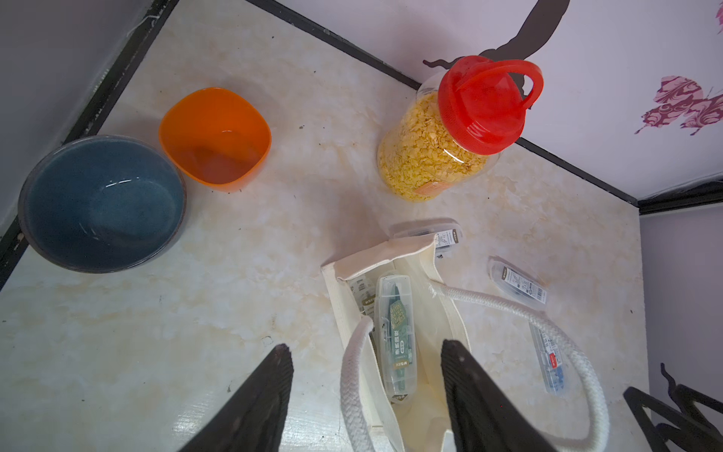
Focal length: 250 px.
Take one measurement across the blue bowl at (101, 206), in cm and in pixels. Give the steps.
True span ≈ 14.0 cm
Edge pixels: (102, 136), (102, 272)
Apparent span = 272 - 136 = 136 px
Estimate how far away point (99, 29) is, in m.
0.355
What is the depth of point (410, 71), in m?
0.524
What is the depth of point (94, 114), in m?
0.343
